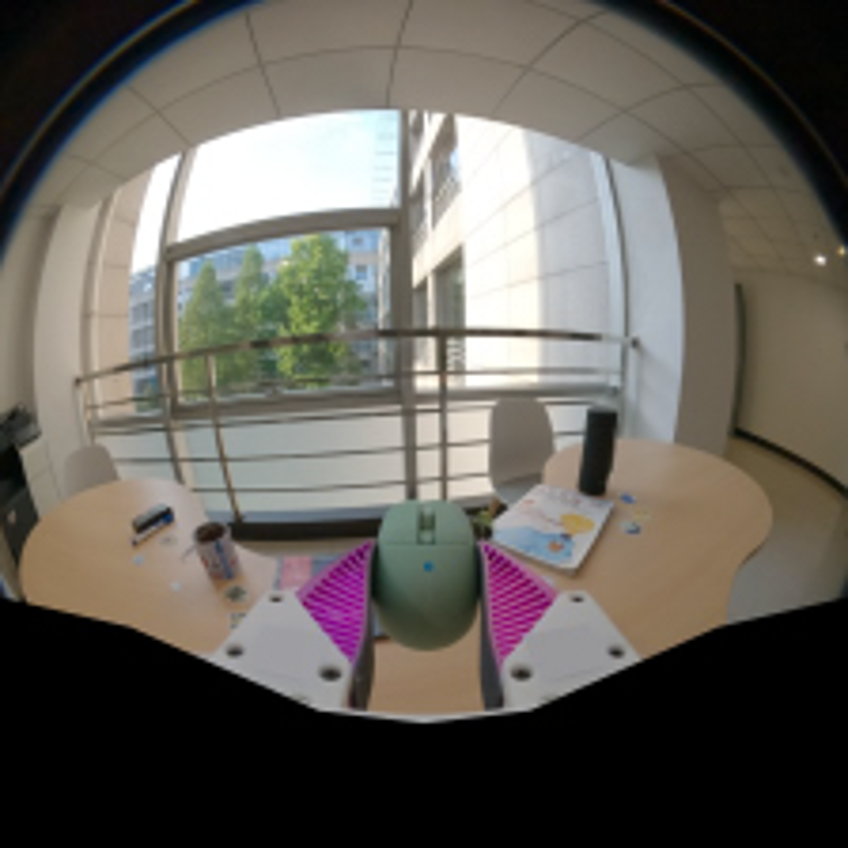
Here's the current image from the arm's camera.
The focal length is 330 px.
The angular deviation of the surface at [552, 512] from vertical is 89°.
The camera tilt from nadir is 73°.
